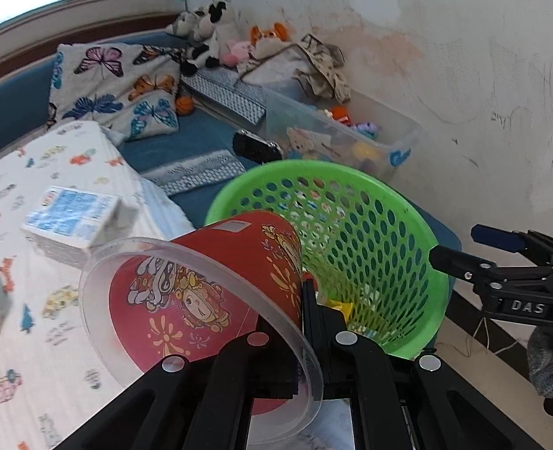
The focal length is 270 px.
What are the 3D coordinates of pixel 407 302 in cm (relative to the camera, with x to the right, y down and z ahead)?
(16.1, 9.8, 30.0)

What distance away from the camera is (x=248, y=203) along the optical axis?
325 mm

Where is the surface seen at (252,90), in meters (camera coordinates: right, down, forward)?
(-0.093, -0.483, 0.887)

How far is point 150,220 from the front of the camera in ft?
0.841

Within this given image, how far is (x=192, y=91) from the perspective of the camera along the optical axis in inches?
42.23

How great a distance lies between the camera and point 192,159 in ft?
2.770

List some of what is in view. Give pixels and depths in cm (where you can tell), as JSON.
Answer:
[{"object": "clear lid", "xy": [209, 297]}, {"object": "blue-white carton", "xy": [73, 213], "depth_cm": 19.4}, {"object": "green mesh basket", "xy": [367, 228]}, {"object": "patterned quilt", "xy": [33, 358]}]

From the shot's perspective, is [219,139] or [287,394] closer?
[287,394]

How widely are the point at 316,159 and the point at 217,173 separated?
0.297m

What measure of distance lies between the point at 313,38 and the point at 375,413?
1.015 metres

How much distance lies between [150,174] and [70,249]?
660mm

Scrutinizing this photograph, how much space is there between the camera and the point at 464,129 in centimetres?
63.3

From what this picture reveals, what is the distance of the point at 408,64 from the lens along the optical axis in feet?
2.165

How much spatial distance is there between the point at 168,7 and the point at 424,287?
83.60 inches

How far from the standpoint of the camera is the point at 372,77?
765 mm

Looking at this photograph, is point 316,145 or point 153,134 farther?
point 153,134

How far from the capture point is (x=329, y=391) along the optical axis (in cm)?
6.3

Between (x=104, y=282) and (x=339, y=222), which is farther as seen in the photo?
(x=339, y=222)
